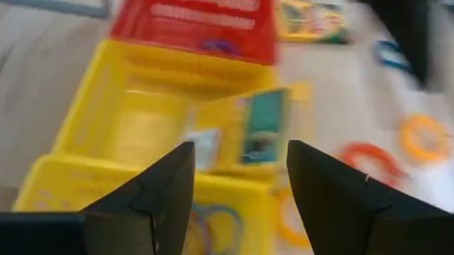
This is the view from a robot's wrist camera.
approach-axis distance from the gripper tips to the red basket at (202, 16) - 264mm.
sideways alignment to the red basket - Left by 31mm.
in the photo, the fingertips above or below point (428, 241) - Above.
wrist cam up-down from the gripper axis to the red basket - Up by 36mm.
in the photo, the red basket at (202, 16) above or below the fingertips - Above.
